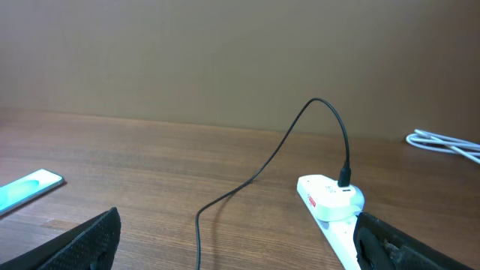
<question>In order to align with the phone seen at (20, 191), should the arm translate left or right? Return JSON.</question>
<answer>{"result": "left"}</answer>
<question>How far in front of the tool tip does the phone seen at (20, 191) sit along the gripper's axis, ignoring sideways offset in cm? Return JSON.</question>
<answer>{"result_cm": 23.3}</answer>
